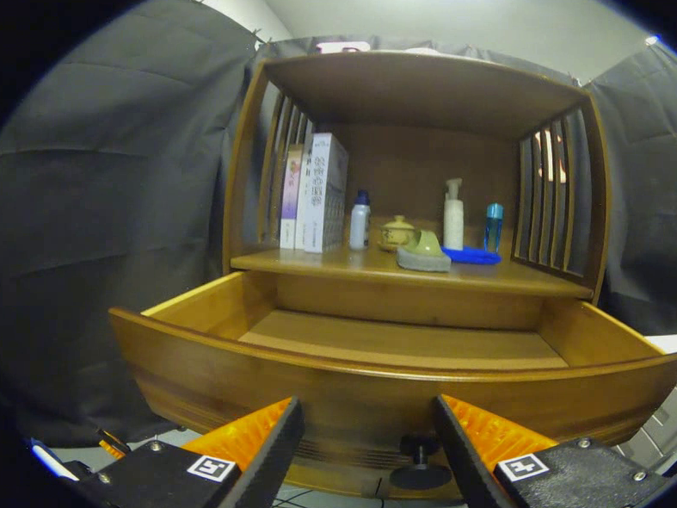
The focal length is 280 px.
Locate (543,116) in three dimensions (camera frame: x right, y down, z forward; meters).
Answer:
(0.397, -0.342, 0.392)

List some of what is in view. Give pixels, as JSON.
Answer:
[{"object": "countertop", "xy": [541, 278]}]

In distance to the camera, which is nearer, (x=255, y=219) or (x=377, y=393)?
(x=377, y=393)

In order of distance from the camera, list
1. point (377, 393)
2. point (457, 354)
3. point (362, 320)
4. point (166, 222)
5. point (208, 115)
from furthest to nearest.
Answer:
1. point (208, 115)
2. point (166, 222)
3. point (362, 320)
4. point (457, 354)
5. point (377, 393)

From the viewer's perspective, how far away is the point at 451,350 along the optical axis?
34.9cm

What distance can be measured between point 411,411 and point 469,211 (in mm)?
610

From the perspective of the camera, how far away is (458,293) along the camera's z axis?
0.42 metres

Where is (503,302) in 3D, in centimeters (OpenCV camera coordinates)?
(27.5, 8.8, 40.7)

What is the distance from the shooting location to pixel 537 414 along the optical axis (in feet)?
0.38

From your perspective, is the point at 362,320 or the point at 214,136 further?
the point at 214,136

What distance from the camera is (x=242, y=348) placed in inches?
5.86

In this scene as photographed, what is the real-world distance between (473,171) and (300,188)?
1.365 ft

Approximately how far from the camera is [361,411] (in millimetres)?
135

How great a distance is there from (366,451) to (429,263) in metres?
0.29

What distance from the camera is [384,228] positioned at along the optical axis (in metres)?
0.57

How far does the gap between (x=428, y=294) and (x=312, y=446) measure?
338 millimetres

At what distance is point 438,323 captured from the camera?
436 mm

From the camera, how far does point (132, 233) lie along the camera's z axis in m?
0.63
